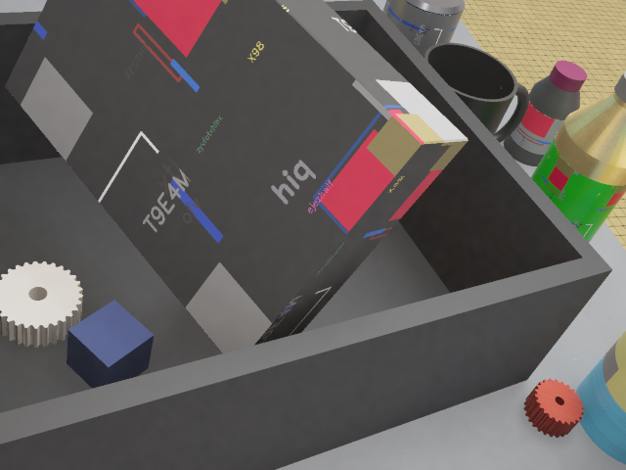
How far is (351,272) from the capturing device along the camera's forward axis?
16.69 inches

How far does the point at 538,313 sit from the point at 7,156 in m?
0.39

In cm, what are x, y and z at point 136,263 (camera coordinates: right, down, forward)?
(-12.1, 2.0, 53.6)

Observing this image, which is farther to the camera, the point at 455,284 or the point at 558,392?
the point at 455,284

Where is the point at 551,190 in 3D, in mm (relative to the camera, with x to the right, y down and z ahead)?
(181, -34, 593)

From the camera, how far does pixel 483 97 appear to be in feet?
2.23

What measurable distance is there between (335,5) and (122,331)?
0.31m

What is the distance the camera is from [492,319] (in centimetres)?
44.2

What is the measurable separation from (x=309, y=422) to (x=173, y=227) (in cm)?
13.0

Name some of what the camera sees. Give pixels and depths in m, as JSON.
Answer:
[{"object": "gear", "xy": [39, 304], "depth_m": 0.471}]

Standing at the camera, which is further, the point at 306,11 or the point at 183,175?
the point at 183,175

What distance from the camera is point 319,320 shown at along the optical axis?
0.54 metres

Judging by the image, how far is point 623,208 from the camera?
215.8 cm

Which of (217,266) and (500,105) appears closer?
(217,266)

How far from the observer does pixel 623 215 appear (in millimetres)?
2132

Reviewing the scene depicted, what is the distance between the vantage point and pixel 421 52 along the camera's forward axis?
0.68m

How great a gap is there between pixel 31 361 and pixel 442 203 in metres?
0.30

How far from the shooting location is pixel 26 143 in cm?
56.6
